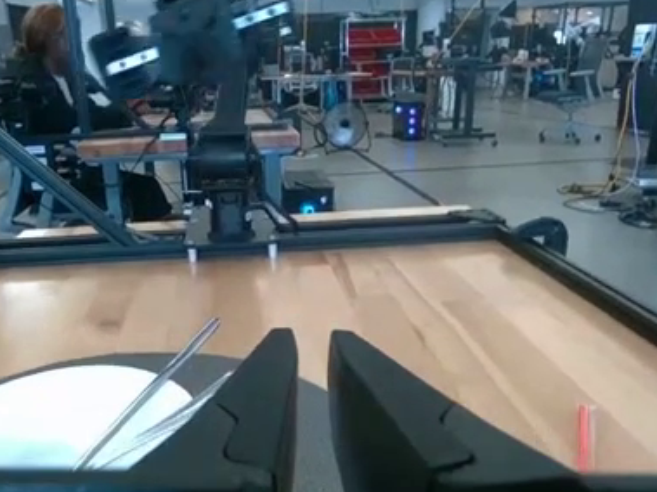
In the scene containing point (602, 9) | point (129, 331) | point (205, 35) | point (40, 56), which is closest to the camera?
point (205, 35)

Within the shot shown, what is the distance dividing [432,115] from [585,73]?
1.241 meters

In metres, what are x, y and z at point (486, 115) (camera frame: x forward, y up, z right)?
(5.300, 1.164, 1.388)

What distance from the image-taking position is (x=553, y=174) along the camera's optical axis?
4.452 metres

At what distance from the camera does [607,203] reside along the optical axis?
3.926 m

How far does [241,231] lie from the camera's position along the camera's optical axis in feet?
2.452

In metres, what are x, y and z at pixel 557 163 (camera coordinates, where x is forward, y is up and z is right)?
(4.624, 0.630, 1.746)

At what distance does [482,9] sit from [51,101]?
148.41 inches

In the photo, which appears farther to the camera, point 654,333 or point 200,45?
point 654,333

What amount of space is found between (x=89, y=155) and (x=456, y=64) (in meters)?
3.719

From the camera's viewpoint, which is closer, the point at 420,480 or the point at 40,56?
the point at 420,480

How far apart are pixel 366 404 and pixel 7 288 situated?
0.689 m

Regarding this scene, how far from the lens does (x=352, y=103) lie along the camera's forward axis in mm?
4850

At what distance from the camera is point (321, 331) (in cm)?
54.8

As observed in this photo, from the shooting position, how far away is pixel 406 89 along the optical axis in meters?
4.921

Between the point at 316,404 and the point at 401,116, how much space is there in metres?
4.740

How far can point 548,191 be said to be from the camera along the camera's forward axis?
13.121ft

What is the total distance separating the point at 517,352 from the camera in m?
0.520

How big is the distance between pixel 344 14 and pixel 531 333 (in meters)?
4.553

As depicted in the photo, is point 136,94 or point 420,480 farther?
point 136,94

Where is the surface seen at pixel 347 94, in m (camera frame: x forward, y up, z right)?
(4.720, 1.236, 0.141)

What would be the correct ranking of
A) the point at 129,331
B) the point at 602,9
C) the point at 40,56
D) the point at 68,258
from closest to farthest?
1. the point at 129,331
2. the point at 68,258
3. the point at 40,56
4. the point at 602,9

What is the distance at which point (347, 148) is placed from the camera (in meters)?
4.754
